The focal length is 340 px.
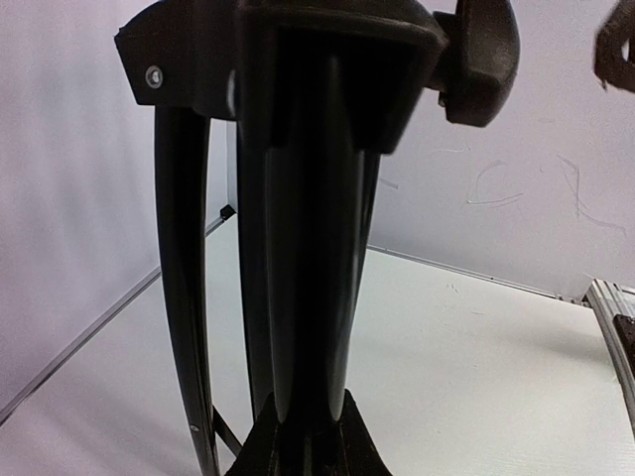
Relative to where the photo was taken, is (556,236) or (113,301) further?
(556,236)

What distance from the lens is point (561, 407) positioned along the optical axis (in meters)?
0.292

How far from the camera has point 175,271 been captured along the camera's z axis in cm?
8.3

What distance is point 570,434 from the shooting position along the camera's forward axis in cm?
25.8

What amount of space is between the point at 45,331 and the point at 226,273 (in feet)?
0.888

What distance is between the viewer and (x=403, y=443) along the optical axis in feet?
0.903

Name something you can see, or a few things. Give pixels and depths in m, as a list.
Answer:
- folded legs (308, 249): 0.046 m

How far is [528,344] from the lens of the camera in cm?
38.6

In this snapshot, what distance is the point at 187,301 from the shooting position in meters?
0.088

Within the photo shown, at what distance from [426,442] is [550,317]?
1.044 ft

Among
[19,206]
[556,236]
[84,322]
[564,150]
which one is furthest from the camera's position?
[556,236]

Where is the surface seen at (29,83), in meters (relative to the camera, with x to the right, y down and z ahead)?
(-0.273, -0.146, 0.230)

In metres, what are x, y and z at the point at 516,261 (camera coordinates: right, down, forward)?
(0.368, 0.051, 0.517)

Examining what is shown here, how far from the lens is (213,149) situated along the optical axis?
1.943 ft

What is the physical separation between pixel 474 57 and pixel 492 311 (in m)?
0.497

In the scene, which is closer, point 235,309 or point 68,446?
point 68,446

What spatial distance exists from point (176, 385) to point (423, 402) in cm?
26.6

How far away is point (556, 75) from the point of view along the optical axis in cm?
36.7
